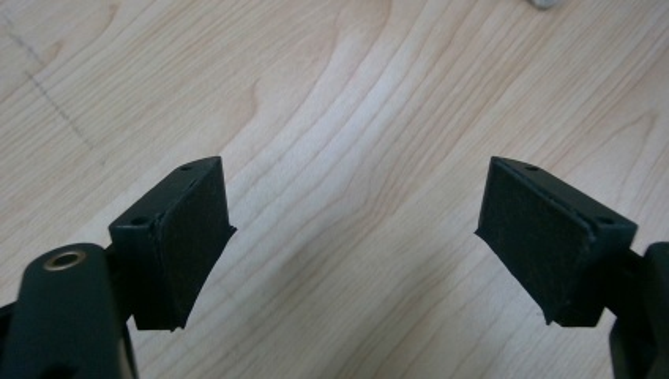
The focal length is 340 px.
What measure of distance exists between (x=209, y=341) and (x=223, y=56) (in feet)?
0.41

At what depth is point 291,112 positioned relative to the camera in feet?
0.49

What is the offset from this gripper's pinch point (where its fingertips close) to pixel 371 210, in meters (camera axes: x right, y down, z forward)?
(0.009, 0.013, 0.024)

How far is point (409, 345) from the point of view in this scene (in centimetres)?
11.5

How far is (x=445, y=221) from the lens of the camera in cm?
12.8

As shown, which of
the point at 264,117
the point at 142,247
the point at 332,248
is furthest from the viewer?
the point at 264,117

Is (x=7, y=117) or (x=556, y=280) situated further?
(x=7, y=117)

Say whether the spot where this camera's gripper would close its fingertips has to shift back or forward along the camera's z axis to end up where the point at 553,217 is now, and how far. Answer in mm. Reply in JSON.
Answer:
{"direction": "back", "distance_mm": 33}

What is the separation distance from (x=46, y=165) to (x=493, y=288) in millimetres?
188

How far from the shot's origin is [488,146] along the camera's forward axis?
0.453ft

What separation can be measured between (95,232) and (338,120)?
0.11 m

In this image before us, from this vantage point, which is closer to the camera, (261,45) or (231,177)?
(231,177)

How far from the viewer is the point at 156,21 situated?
17.5cm

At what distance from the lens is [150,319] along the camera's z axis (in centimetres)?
7.2

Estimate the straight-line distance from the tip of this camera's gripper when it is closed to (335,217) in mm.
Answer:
28

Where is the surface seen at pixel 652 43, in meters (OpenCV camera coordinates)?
(0.142, -0.065, 0.152)

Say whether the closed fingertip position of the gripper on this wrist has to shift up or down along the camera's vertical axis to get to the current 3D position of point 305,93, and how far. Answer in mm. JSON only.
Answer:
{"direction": "up", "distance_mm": 38}

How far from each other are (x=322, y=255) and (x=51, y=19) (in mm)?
193

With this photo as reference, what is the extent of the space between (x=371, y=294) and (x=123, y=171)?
11.3cm

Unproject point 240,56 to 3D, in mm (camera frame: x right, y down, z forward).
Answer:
(-45, -63, 161)

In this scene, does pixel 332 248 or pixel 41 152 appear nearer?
pixel 332 248

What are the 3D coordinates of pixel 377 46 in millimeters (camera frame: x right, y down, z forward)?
(20, -67, 159)

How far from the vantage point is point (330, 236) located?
12.9 centimetres

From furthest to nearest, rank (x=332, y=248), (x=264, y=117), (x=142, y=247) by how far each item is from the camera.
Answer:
1. (x=264, y=117)
2. (x=332, y=248)
3. (x=142, y=247)

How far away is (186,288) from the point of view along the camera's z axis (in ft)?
0.25

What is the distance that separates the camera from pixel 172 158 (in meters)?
0.14
